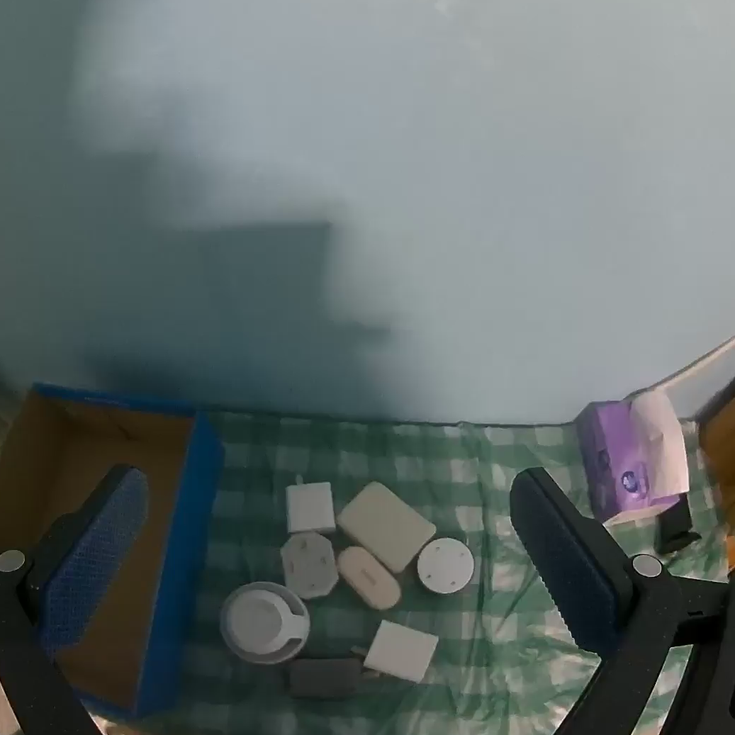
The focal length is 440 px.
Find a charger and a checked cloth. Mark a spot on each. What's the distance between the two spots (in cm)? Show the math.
Charger: at (310, 508), depth ≈ 42.3 cm
Checked cloth: at (487, 682), depth ≈ 32.0 cm
Difference in the image plane ≈ 24.4 cm
Depth difference = 42.3 - 32.0 = 10.3 cm
Distance = sqrt(difference in the image plane^2 + depth difference^2) = sqrt(24.4^2 + 10.3^2) = 26.5 cm
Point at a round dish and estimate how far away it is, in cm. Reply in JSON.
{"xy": [266, 621], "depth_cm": 30.9}
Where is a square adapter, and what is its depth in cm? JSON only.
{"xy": [400, 652], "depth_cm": 34.3}
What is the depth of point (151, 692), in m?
0.262
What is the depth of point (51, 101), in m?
0.214
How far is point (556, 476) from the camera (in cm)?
45.4
